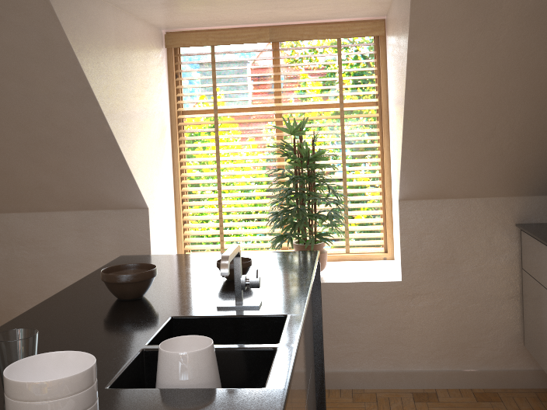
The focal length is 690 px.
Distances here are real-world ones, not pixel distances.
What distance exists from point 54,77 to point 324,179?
163 cm

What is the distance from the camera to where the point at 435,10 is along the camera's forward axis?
2725mm

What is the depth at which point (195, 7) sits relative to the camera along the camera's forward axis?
3.65 metres

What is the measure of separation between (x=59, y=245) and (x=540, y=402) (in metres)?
2.85

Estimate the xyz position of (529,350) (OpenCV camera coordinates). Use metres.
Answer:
(1.38, 0.78, 3.77)

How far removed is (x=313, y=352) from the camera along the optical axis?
3390 millimetres

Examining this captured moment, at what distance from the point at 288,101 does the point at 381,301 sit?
1.47 metres

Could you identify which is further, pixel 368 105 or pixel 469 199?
pixel 368 105

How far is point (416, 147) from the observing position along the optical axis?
3491 mm

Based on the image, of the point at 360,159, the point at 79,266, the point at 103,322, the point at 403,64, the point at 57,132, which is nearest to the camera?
the point at 103,322

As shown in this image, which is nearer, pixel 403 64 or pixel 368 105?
pixel 403 64

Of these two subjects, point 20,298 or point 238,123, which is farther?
point 238,123

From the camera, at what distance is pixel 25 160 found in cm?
370

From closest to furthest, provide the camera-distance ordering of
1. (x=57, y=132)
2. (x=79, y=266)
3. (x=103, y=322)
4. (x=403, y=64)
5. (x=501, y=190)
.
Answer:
(x=103, y=322) < (x=403, y=64) < (x=57, y=132) < (x=501, y=190) < (x=79, y=266)

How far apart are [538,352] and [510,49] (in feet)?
5.30

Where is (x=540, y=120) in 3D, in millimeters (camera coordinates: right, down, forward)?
(1281, -405, 3278)

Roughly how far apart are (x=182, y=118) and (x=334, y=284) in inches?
59.0

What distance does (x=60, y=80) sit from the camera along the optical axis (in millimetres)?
3153

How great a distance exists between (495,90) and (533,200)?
3.18 feet

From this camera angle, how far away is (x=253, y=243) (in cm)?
471

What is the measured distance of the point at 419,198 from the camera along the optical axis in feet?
12.7

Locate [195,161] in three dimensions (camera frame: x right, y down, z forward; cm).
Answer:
(-52, -29, 455)

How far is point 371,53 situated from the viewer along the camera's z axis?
4.34 metres
